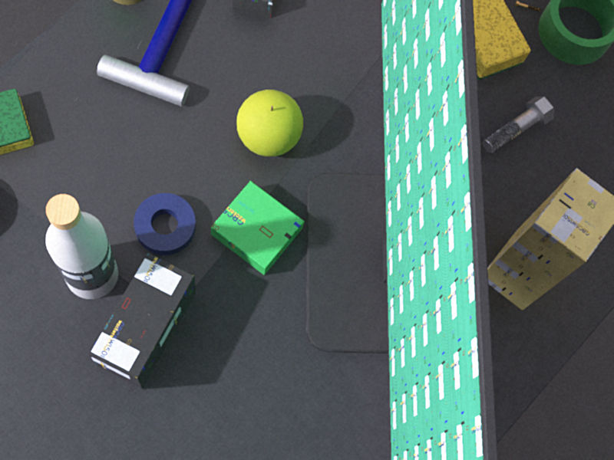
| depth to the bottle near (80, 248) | 0.97 m |
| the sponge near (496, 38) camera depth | 1.23 m |
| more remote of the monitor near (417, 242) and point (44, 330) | point (44, 330) |
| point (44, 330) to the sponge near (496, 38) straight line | 0.66 m |
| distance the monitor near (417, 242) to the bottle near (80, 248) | 0.33 m |
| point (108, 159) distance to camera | 1.18 m |
